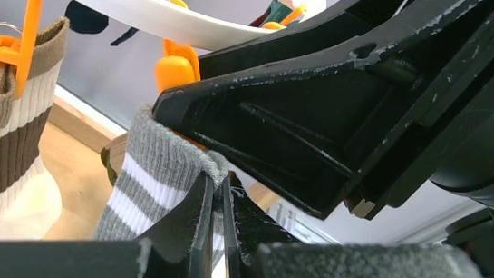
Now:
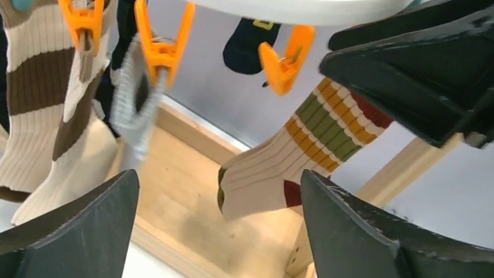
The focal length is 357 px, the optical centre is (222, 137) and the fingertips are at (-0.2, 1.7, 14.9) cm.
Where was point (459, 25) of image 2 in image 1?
[336, 55]
